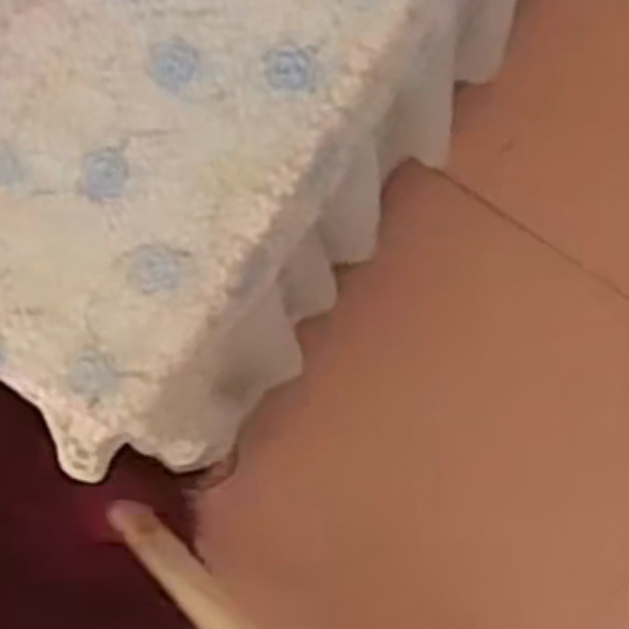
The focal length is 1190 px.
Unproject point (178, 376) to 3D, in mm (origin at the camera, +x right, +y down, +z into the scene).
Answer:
(-86, 39, 749)

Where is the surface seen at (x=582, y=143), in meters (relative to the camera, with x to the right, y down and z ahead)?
(0.252, -0.159, 1.186)

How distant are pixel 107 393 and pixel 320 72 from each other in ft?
0.773

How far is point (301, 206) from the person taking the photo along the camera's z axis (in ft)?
2.534

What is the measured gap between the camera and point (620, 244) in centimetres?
121.6

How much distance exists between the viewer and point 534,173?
1.184m

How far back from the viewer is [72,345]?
0.746 meters

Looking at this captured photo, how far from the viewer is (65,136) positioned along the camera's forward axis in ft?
2.489

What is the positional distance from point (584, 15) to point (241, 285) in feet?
1.810

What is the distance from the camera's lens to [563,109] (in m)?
1.172

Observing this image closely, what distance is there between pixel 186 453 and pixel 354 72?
10.31 inches

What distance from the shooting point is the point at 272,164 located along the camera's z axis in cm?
74.6

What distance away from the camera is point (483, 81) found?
44.77 inches

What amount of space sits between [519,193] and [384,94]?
42.5 centimetres

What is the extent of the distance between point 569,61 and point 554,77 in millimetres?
19

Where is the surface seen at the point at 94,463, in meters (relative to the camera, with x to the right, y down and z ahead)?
(-0.142, 0.096, 0.757)

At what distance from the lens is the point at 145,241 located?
745 millimetres

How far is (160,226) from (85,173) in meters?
0.060
